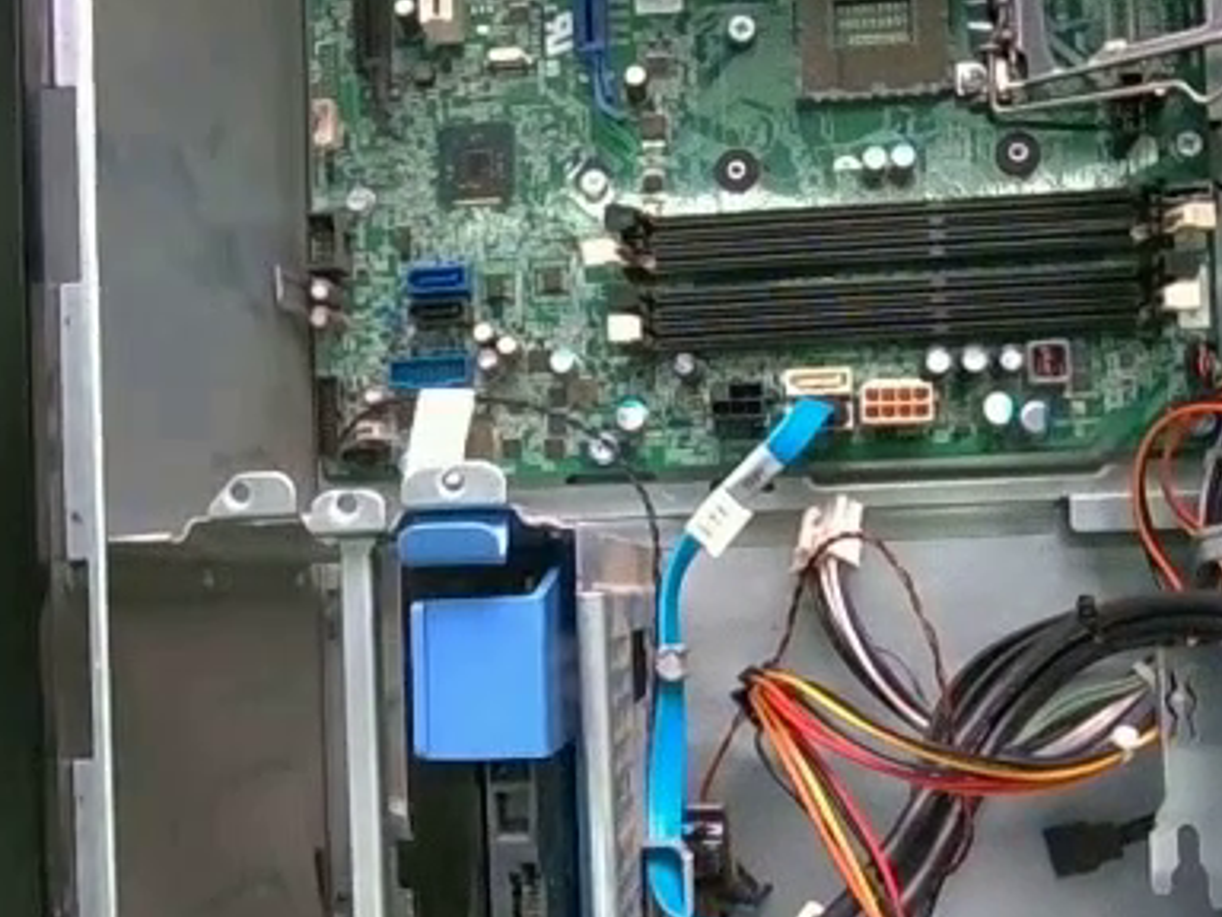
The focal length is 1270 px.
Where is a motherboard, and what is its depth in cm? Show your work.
Location: (743, 97)
Edge pixels: (313, 128), (1210, 128)
Span in the image = 1210 − 313 = 897 px
Real span ≈ 24.2 cm
Distance = focal length × real span / span in the image = 1270 × 24.2 / 897 = 34.3 cm
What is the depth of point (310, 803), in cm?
34.8
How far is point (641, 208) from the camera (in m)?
0.34
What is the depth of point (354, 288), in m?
0.35
